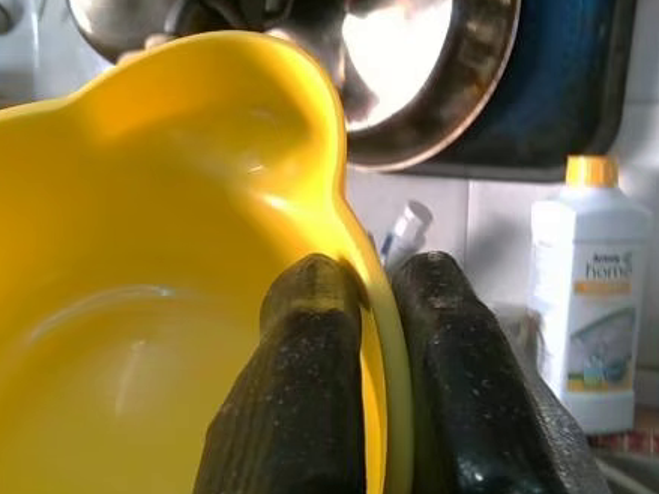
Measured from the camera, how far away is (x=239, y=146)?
13.0 cm

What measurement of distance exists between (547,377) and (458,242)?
0.16 meters

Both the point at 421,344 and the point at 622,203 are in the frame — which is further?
the point at 622,203

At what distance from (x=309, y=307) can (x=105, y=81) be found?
7.1 centimetres

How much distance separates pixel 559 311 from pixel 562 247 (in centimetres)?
5.1

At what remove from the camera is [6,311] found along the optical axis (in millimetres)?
139

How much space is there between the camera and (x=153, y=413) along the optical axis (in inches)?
5.39

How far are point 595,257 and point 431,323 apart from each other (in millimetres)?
433

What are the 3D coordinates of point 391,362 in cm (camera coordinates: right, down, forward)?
(0.8, 1.5, 7.7)

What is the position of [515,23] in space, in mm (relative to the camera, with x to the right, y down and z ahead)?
(148, -178, 485)

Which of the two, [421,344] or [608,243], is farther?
[608,243]

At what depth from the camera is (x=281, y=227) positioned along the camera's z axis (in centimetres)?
13.4

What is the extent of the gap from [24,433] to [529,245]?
51.0 centimetres

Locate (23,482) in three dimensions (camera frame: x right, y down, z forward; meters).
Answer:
(-0.069, 0.053, 0.134)

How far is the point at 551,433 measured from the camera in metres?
0.06

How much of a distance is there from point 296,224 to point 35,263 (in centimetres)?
6.1

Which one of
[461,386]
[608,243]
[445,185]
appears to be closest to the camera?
[461,386]

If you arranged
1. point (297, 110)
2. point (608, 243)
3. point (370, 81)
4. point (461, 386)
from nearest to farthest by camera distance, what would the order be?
1. point (461, 386)
2. point (297, 110)
3. point (608, 243)
4. point (370, 81)

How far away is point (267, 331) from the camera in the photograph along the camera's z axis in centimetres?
7.6

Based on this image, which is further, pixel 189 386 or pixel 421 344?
pixel 189 386

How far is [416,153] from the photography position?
0.55 metres

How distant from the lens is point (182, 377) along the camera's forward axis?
0.14 metres

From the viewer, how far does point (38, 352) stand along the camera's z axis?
0.14 meters
